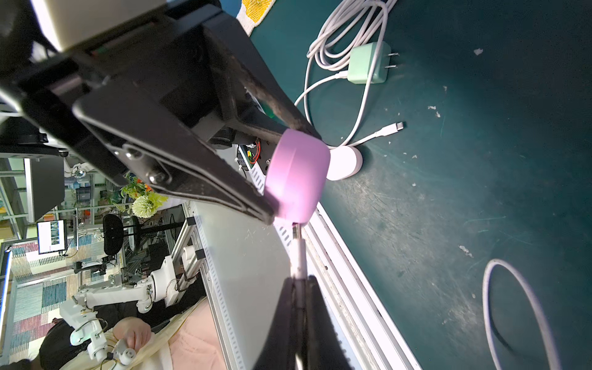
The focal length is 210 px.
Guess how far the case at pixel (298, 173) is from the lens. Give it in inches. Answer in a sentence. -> The case at pixel (298, 173) is at a depth of 3.4 inches.
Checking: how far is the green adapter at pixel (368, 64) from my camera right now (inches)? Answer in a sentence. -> The camera sees the green adapter at pixel (368, 64) at a depth of 10.3 inches.
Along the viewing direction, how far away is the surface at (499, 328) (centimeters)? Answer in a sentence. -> From the viewpoint of this photo, the surface at (499, 328) is 20.1 centimeters away.
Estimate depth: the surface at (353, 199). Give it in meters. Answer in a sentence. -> The surface at (353, 199) has a depth from the camera of 0.307 meters.
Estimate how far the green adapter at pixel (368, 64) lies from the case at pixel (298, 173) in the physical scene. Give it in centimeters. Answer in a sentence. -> The case at pixel (298, 173) and the green adapter at pixel (368, 64) sit about 23.3 centimeters from each other.
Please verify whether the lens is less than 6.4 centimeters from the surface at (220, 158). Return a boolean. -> false
